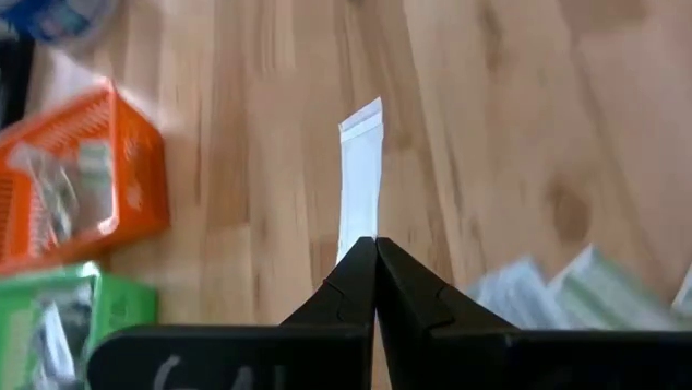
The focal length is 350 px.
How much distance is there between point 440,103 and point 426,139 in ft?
0.083

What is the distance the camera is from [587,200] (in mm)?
181

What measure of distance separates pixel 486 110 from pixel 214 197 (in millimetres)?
199

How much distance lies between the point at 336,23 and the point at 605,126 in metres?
0.191

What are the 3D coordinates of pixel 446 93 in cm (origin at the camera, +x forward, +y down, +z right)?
(22.3, -6.4, 6.4)

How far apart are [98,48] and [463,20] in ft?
1.194

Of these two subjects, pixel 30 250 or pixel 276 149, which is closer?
pixel 276 149

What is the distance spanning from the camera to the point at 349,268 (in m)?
0.082

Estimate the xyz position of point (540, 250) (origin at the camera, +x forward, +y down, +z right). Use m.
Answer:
(0.183, 0.029, 0.102)

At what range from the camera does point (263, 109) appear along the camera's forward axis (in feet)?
0.891

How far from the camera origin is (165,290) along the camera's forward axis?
0.261 meters

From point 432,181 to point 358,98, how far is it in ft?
0.262

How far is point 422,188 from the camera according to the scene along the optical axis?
213mm

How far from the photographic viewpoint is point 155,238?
276 mm

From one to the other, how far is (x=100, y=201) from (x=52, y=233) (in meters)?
0.053

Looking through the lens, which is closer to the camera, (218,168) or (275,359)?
(275,359)

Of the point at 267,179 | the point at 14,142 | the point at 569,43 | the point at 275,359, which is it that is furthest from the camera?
the point at 14,142

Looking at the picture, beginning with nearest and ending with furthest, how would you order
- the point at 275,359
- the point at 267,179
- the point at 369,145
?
the point at 275,359, the point at 369,145, the point at 267,179

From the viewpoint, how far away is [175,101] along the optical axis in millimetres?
309

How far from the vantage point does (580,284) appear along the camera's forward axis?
172mm

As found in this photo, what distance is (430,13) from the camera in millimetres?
242

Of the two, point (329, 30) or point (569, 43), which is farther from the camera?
point (329, 30)

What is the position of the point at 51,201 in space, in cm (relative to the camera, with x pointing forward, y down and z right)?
(28.2, 0.5, -23.6)
